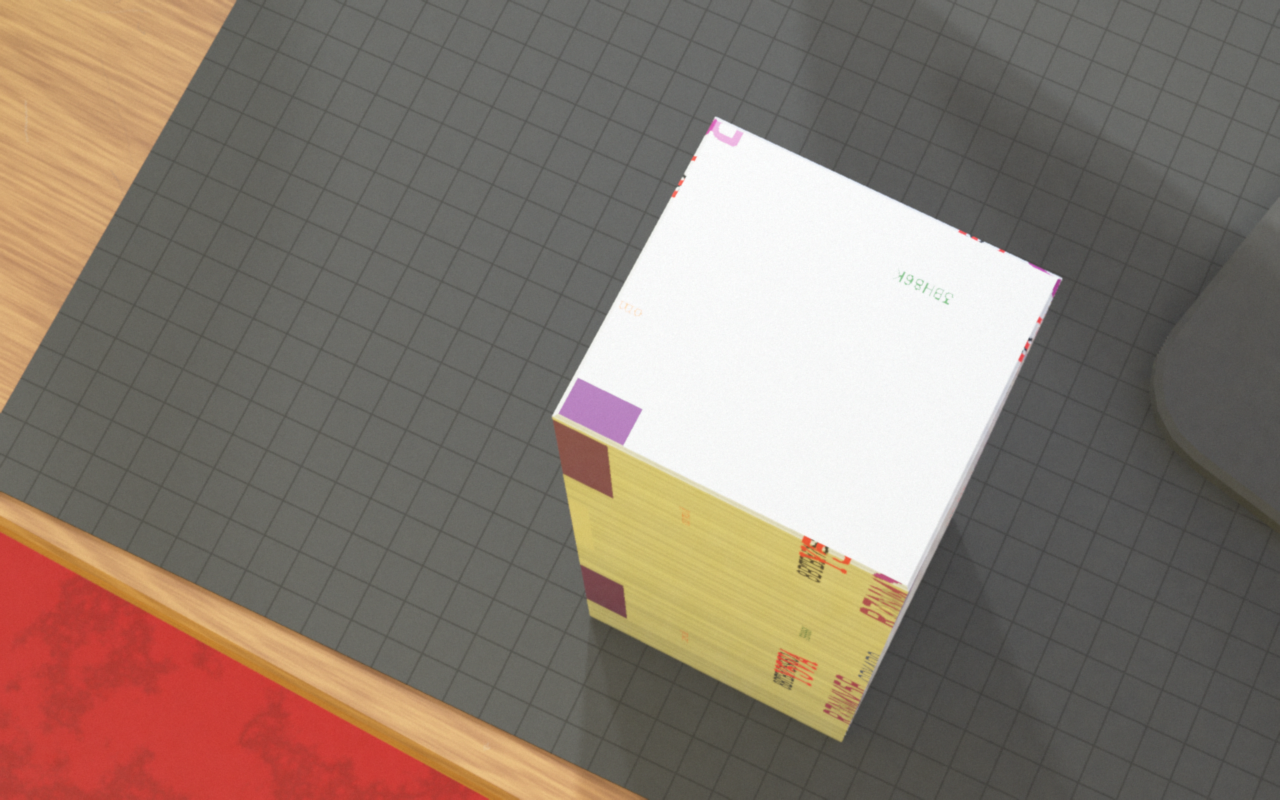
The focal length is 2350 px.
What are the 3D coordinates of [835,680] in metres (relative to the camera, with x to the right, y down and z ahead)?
(0.045, 0.064, 0.534)

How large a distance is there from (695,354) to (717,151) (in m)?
0.041

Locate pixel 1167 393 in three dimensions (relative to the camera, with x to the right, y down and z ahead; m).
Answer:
(0.140, -0.002, 0.621)

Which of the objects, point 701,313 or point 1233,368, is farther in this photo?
point 1233,368

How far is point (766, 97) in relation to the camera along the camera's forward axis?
2.158 ft

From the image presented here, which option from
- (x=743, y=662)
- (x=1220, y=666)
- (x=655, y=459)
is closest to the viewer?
(x=655, y=459)

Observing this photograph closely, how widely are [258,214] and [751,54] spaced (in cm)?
14.5

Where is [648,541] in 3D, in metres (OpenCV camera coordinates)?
(0.002, 0.030, 0.496)

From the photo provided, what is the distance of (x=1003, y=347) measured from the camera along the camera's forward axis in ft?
1.437

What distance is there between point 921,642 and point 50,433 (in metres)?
0.240

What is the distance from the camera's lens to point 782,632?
1.686 ft

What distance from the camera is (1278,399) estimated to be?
62.0cm

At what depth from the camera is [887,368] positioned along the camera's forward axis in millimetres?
437

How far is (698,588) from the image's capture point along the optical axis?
515mm

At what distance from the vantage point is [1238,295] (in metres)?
0.628

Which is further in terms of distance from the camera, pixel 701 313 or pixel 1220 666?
pixel 1220 666

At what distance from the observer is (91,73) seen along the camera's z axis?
0.666m

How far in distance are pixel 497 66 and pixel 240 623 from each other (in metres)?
0.172

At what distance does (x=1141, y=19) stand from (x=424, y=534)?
0.248 m

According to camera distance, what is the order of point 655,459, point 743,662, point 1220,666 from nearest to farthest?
point 655,459, point 743,662, point 1220,666

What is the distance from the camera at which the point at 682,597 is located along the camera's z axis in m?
0.533
